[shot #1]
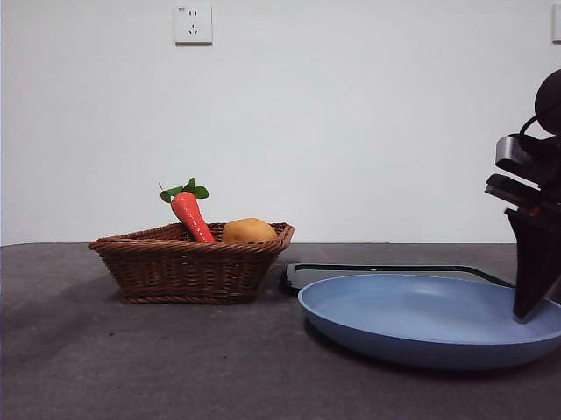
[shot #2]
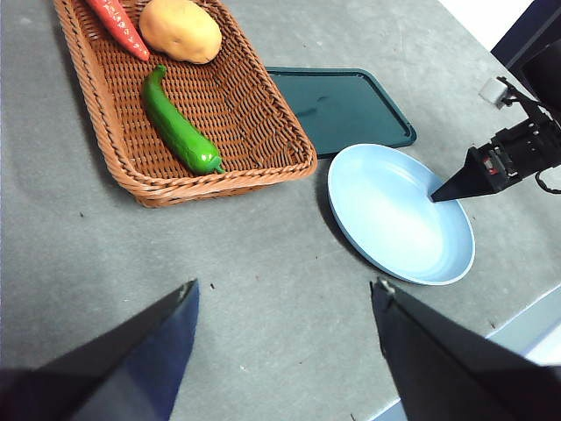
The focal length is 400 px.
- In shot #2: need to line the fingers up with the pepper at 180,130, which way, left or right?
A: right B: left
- B
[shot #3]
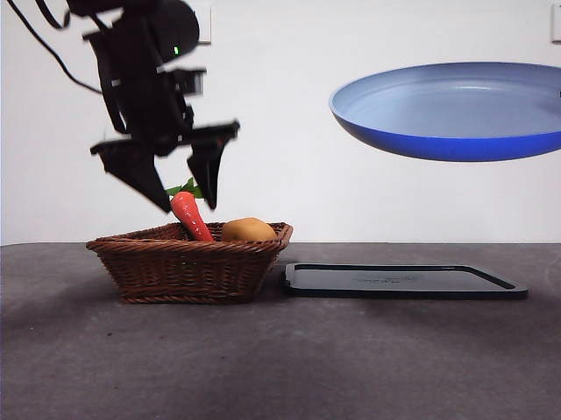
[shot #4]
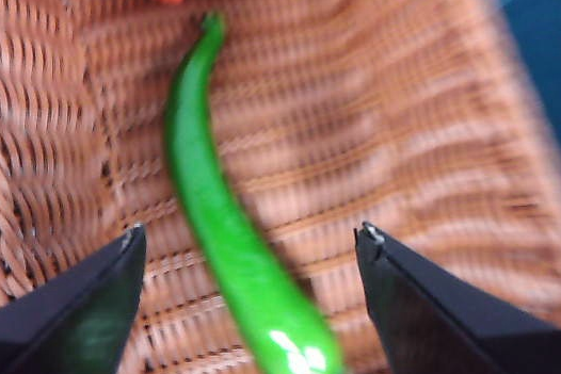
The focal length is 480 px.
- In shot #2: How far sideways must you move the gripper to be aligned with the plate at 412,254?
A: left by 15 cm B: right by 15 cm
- B
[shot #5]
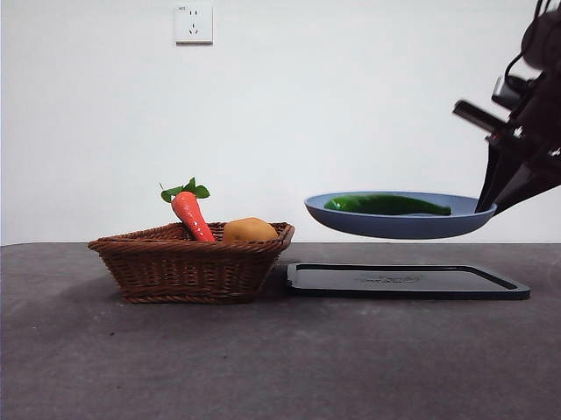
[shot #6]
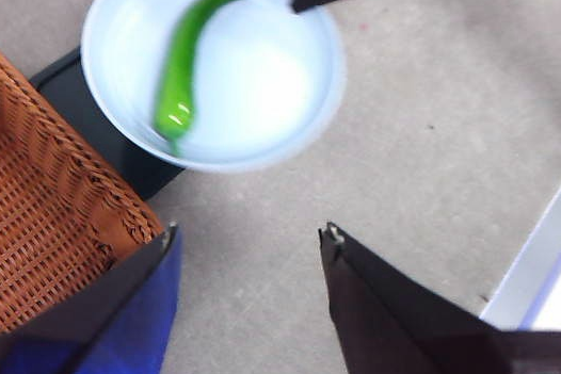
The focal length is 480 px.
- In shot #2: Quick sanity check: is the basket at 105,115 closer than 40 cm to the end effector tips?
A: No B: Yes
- B
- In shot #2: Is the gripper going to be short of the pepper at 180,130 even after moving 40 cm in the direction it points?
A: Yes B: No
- B
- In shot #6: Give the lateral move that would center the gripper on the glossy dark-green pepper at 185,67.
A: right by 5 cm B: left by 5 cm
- B
